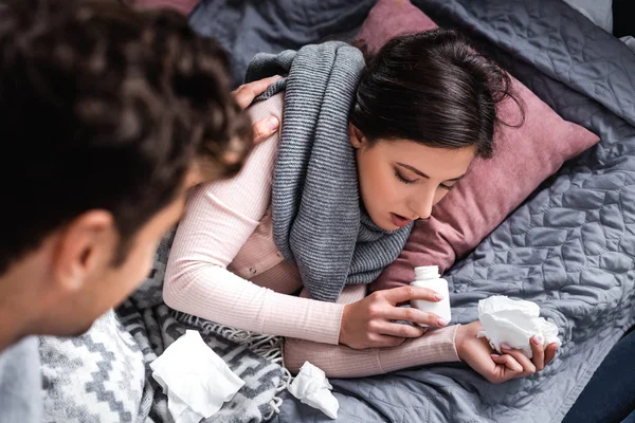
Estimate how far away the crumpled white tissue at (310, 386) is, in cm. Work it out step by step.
Endpoints: (287, 387), (337, 418)
Physical size ≈ 11.5 cm
Size in the image = √((337 − 287)² + (418 − 387)²) = 59 px
Focal length ≈ 630 px
Distance = focal length × physical size / size in the image = 630 × 11.5 / 59 = 122.8 cm
